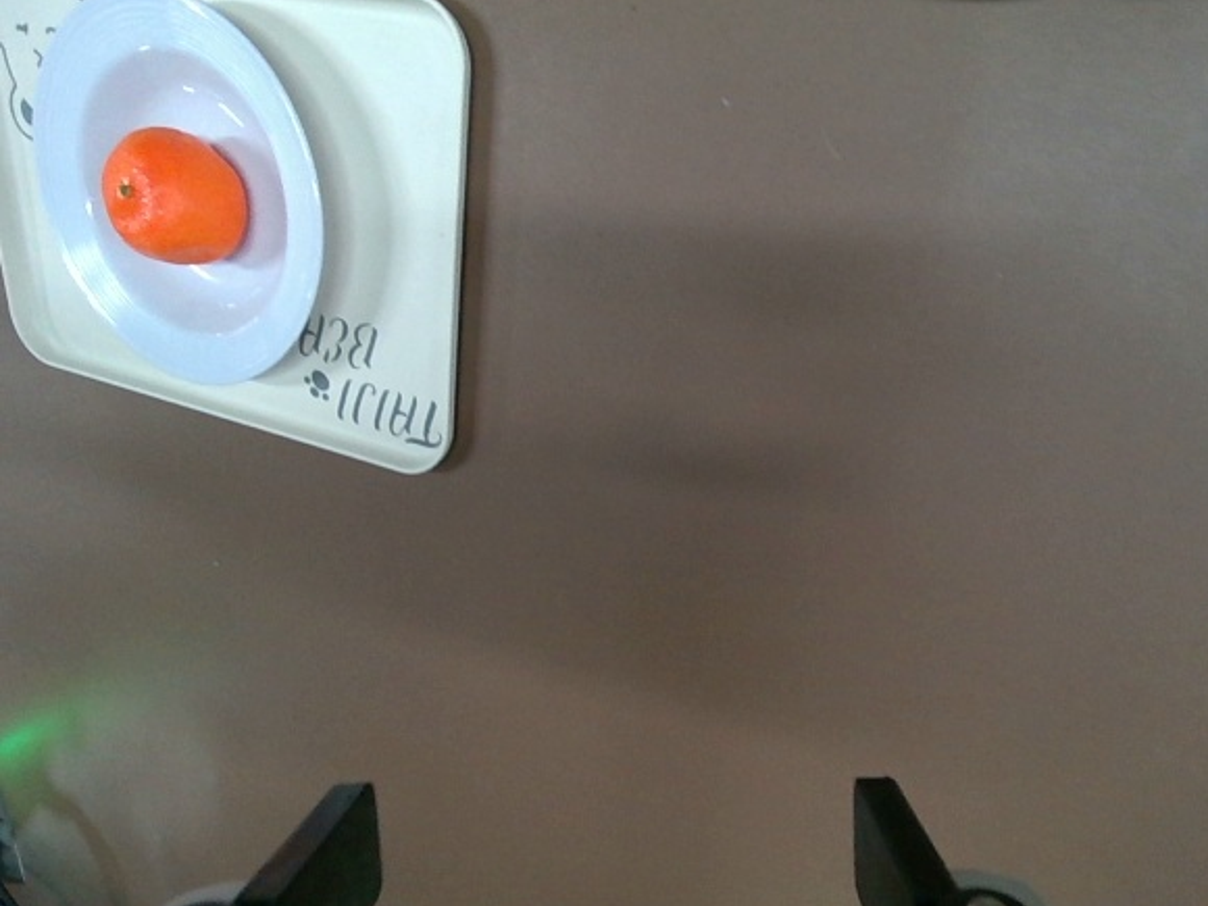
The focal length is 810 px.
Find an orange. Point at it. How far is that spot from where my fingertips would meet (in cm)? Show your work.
Where the fingertips would meet: at (618, 790), depth ≈ 16.4 cm
Orange: at (178, 196), depth ≈ 45.1 cm
Ahead = object depth − fingertip depth = 45.1 − 16.4 = 28.7 cm
Right of the fingertips ≈ -26.8 cm
Down from the fingertips ≈ -22.9 cm
Total distance = √(ahead² + right² + down²) = √(28.7² + (-26.8)² + (-22.9)²) = 45.5 cm
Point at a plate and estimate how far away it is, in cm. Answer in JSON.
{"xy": [261, 307], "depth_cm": 51.3}
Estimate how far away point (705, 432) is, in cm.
43.6
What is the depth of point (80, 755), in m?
0.774
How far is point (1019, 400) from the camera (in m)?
0.374
